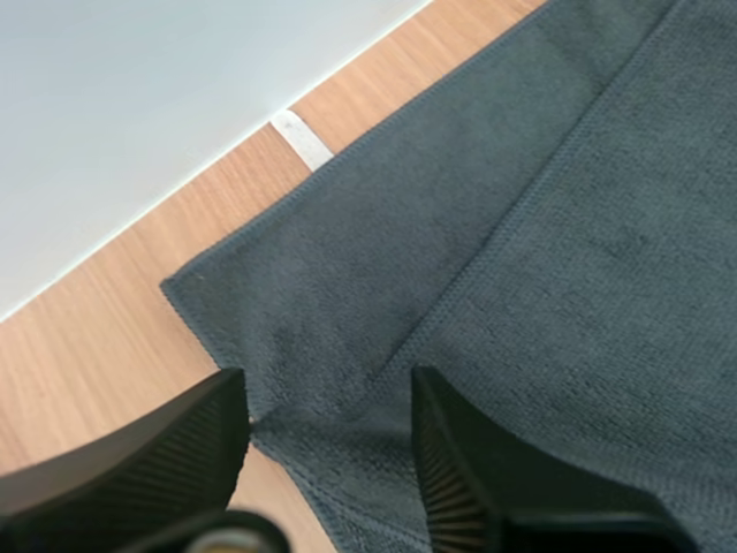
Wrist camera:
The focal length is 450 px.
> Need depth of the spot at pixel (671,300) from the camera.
15.9 centimetres.
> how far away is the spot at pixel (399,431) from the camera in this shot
15.3 centimetres.
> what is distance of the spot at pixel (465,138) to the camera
18.0 centimetres.
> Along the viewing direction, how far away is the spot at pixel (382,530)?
14.6 centimetres.
